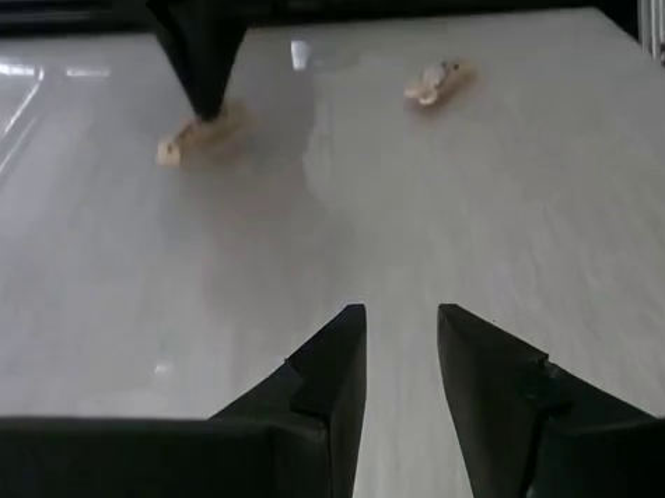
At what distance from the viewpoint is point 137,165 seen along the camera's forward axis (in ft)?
1.036

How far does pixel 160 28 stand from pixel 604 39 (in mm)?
382

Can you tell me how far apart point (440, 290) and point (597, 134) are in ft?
0.607

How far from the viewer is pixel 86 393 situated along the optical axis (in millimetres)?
209

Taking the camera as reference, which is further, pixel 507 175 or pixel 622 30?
pixel 622 30

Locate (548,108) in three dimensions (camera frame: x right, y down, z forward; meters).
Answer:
(0.164, -0.107, 0.335)

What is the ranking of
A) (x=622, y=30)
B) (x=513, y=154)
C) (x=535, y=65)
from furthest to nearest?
1. (x=622, y=30)
2. (x=535, y=65)
3. (x=513, y=154)

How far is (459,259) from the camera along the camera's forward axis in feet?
0.803

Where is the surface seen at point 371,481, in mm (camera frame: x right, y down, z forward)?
(15, 91, 175)

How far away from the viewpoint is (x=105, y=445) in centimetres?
3.5

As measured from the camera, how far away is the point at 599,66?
373 mm

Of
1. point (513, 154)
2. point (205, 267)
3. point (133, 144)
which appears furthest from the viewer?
point (133, 144)

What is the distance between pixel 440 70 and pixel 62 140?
0.932ft

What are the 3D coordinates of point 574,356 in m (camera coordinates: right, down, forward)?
(0.112, 0.050, 0.202)

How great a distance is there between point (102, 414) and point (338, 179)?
0.181 m

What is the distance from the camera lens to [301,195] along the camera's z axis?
0.286m

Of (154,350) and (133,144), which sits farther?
(133,144)

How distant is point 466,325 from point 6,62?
0.494m

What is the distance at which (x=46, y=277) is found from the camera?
0.255 m

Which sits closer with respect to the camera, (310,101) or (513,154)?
(513,154)

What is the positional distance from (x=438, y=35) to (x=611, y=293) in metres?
0.303

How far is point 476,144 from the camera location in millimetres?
311

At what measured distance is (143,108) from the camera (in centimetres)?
36.3
